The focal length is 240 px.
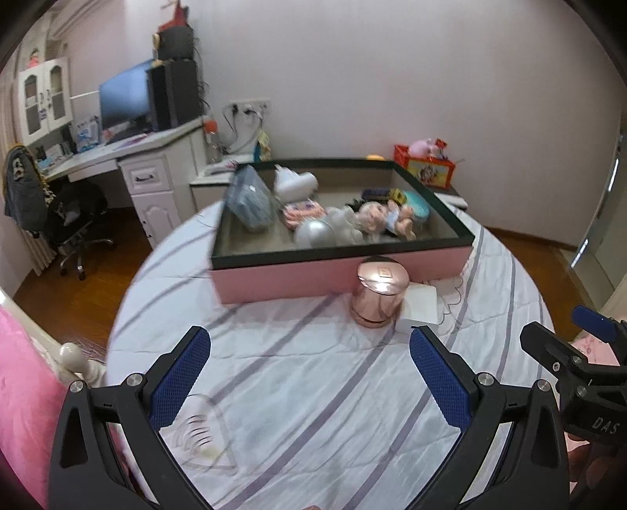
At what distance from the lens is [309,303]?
23.2 cm

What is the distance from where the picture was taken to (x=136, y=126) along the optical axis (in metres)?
1.10

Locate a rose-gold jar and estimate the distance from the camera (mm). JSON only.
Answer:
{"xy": [377, 290], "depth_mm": 186}

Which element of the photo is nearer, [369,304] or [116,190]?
[369,304]

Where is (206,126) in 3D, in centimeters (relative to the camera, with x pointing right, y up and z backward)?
(-57.6, 74.5, -113.7)

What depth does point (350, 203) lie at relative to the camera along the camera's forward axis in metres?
0.35

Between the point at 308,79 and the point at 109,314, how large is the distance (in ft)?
5.57

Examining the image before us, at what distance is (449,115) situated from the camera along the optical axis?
1092 mm

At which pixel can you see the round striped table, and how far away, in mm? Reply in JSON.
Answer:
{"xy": [313, 392], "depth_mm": 165}

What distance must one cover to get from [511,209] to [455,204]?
951 millimetres

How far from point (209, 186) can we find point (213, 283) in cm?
107.2

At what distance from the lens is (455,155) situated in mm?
1257

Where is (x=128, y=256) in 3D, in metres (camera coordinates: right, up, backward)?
(-1.222, 0.011, -1.313)

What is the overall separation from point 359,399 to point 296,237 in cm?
17.0

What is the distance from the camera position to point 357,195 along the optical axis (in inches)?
15.48

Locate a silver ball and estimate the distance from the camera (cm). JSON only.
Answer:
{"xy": [315, 232], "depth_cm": 24.7}

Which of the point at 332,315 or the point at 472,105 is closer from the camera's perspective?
the point at 332,315

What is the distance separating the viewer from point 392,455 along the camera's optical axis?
12.3 centimetres

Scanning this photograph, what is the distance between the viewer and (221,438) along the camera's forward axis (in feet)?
0.43

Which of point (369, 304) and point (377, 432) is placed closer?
point (377, 432)

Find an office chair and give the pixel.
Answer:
(69, 211)

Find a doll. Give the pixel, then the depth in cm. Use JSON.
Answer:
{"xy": [390, 219], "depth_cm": 27.2}

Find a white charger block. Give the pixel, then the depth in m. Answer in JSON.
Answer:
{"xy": [418, 308], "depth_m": 0.205}
